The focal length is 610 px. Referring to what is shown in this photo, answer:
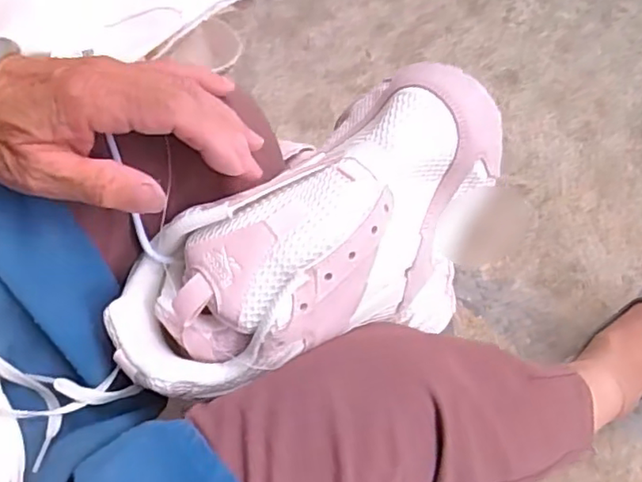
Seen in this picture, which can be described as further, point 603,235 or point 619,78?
point 619,78

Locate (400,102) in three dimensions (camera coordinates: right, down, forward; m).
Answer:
(0.042, -0.073, 0.325)

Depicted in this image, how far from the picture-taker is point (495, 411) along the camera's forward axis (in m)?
0.342

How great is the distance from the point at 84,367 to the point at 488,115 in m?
0.259

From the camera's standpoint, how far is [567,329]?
2.336 feet

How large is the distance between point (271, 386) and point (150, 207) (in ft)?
0.338

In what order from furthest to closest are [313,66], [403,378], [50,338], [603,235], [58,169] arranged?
[313,66], [603,235], [50,338], [403,378], [58,169]

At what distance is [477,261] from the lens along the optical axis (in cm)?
72.0

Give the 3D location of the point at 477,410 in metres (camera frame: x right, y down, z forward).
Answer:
(0.083, 0.090, 0.326)

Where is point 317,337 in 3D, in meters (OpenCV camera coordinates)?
(-0.002, 0.048, 0.306)

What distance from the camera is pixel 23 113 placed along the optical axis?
26.7cm

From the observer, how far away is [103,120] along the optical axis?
0.272 metres

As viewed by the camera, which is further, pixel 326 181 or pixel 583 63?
pixel 583 63

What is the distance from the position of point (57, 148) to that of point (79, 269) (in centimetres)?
7.9

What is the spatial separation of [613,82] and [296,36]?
456 millimetres

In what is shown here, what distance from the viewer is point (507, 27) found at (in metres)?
0.916

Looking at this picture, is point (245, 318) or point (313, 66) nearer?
point (245, 318)

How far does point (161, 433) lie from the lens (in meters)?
0.292

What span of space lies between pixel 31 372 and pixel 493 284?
20.62 inches

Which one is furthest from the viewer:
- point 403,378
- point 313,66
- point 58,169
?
point 313,66

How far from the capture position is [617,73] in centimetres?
87.2

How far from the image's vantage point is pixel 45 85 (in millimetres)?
270

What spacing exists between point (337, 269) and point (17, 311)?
0.575 ft
